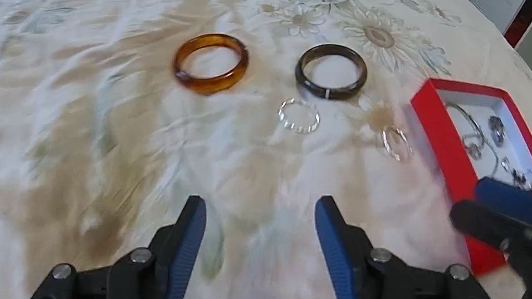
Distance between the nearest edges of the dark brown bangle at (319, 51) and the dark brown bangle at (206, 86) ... 0.05 m
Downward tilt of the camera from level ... 58 degrees
